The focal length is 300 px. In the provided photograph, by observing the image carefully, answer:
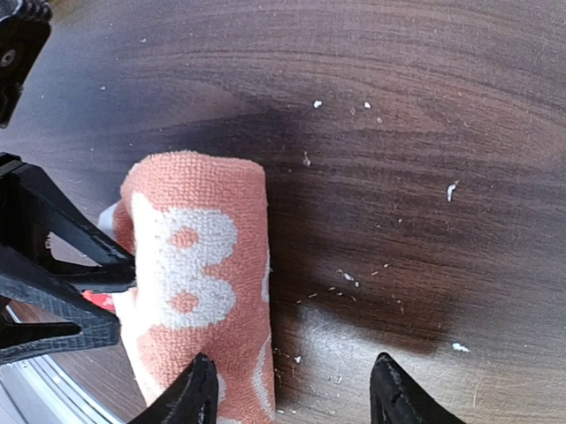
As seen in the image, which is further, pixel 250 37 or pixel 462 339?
pixel 250 37

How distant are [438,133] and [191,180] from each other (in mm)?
94

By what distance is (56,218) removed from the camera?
0.356 ft

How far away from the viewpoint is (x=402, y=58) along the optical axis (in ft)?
0.36

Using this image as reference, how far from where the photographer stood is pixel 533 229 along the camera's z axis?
94 millimetres

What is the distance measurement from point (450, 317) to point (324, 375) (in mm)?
66

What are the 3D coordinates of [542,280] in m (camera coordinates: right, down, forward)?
(0.109, 0.030, 0.093)

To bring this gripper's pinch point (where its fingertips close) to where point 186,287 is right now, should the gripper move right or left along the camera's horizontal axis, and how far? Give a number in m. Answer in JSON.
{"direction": "left", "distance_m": 0.033}

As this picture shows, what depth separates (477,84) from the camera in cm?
9.9

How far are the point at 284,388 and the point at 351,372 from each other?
3.8cm

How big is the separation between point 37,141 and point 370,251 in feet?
1.02

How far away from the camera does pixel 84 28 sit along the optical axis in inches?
7.44

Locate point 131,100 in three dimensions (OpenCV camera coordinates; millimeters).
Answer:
(-99, -70, 165)

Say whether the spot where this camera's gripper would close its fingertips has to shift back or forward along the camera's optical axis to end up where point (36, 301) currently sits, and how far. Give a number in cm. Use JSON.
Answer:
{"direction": "back", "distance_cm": 1.8}

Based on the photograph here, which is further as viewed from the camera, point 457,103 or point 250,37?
point 250,37

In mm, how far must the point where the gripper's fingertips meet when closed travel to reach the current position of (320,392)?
57

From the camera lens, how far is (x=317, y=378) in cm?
13.2

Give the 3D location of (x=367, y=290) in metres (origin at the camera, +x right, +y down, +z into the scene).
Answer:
(0.034, 0.034, 0.121)

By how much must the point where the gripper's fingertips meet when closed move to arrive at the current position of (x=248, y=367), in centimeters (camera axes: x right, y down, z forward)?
(-1.6, 0.4, 0.9)

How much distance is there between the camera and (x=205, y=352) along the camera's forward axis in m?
0.09

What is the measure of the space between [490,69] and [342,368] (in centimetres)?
15.0

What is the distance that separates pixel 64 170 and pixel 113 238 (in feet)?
0.41

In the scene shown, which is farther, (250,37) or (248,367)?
(250,37)

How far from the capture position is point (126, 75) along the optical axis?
0.548 feet

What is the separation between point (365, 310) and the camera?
0.12m
